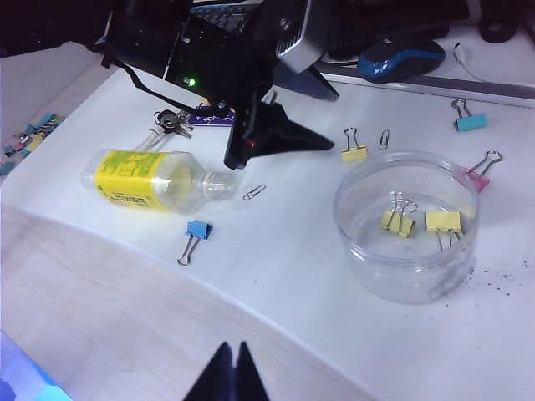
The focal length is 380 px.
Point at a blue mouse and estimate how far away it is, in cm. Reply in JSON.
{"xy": [399, 58], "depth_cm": 41.1}
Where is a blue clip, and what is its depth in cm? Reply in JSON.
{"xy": [466, 123], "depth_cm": 36.4}
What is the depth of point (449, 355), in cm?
26.3
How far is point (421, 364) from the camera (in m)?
0.265
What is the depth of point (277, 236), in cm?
36.7
